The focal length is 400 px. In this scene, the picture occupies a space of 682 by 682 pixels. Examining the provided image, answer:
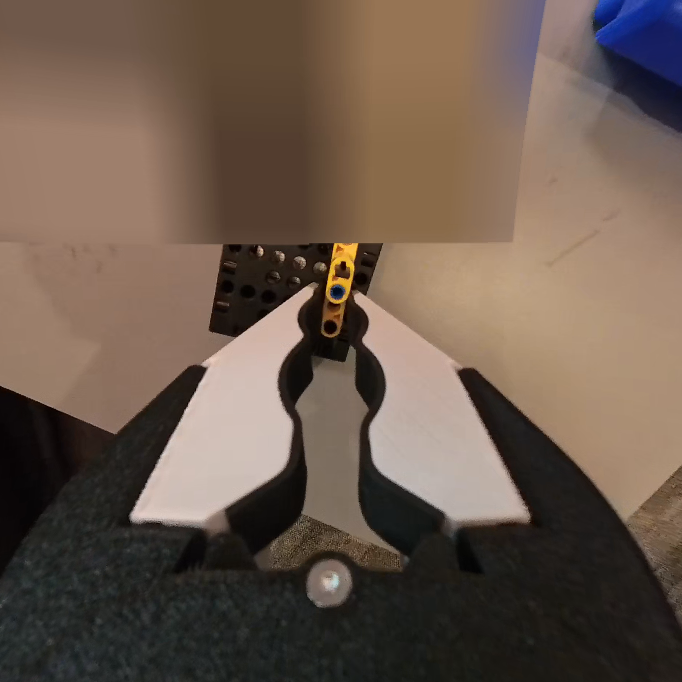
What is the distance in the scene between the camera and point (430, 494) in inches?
2.68

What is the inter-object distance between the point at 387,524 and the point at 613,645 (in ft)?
0.117

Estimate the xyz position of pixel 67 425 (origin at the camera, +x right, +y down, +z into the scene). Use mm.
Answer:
(-207, 64, 303)

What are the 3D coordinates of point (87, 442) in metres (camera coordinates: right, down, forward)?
(-0.195, 0.078, 0.308)

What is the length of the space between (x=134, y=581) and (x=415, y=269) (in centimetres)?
15.2

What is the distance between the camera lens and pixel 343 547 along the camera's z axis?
120.1 cm

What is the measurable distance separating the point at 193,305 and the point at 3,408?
20.5 cm

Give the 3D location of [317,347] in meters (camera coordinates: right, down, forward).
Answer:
(-0.009, 0.002, 0.157)

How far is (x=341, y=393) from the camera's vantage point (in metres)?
0.199

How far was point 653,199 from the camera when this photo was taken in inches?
6.82

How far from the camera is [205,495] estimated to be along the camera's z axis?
6.8 cm

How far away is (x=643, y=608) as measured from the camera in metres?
0.055

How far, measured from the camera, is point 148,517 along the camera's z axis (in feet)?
0.212

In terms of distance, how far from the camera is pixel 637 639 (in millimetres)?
52

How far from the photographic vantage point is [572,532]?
2.48 inches

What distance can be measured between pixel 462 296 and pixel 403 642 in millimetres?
155

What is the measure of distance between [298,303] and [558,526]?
0.085m

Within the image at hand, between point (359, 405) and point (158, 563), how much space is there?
0.483 ft
